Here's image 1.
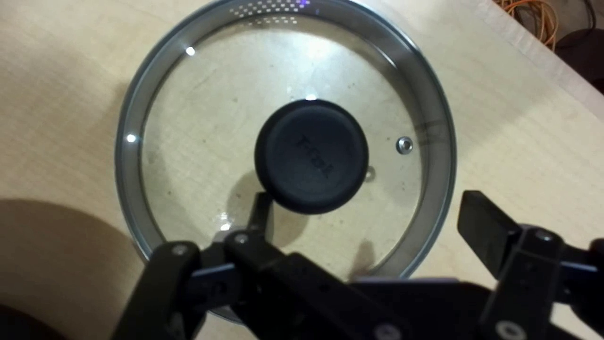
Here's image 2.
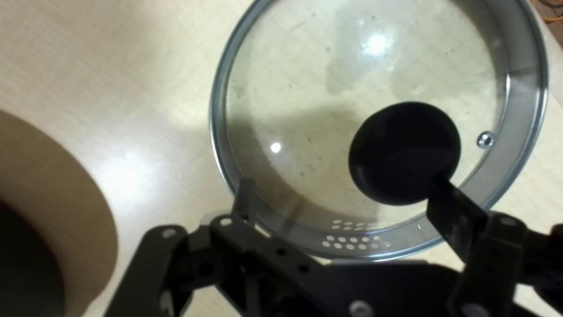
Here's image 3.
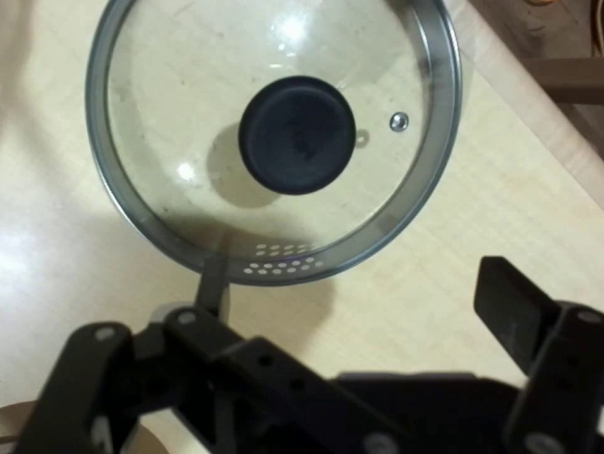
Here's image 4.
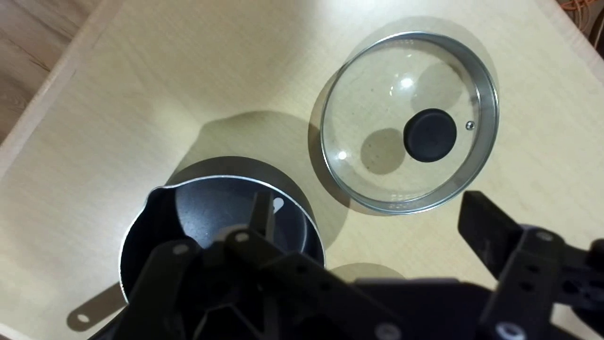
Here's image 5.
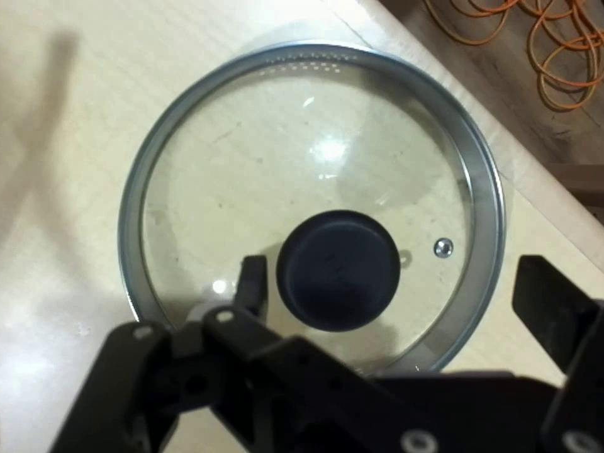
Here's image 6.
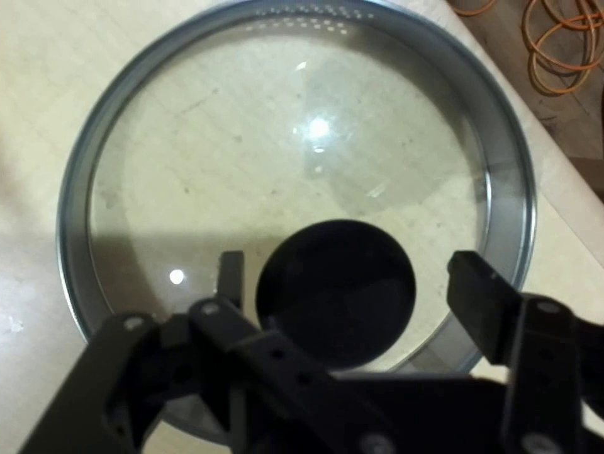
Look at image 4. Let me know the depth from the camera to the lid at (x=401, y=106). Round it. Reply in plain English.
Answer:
Roughly 42 centimetres from the viewpoint.
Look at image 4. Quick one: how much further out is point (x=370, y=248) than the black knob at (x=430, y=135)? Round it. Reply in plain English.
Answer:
By about 11 centimetres.
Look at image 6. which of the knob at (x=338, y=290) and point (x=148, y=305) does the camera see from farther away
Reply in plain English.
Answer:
Point (x=148, y=305) is more distant.
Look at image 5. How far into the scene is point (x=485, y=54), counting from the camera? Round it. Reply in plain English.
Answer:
Approximately 113 centimetres.
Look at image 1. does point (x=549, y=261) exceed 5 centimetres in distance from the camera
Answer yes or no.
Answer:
yes
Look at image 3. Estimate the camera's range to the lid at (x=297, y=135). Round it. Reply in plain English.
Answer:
It's roughly 21 centimetres from the lens.
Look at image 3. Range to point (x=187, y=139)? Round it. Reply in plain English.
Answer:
About 29 centimetres from the camera.
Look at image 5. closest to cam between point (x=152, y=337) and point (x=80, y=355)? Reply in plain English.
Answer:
Pretty sure it's point (x=152, y=337).
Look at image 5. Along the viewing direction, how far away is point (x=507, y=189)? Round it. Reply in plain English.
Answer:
Roughly 29 centimetres.
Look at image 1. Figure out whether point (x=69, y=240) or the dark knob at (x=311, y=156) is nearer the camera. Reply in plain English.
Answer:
Closer: the dark knob at (x=311, y=156)
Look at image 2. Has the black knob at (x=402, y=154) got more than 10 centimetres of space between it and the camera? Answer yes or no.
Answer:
yes
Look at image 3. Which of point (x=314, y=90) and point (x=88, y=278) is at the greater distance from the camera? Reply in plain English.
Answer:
Point (x=88, y=278) is farther.
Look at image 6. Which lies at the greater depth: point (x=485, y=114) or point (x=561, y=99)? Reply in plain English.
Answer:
Probably point (x=561, y=99).
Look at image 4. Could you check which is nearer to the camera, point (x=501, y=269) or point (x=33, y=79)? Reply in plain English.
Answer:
It's point (x=501, y=269).
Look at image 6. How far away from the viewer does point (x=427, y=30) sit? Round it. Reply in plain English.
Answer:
I'd say 21 centimetres.
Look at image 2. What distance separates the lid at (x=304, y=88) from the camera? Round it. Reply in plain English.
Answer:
23 centimetres from the camera.
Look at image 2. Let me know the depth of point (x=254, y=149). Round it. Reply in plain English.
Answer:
Roughly 25 centimetres.
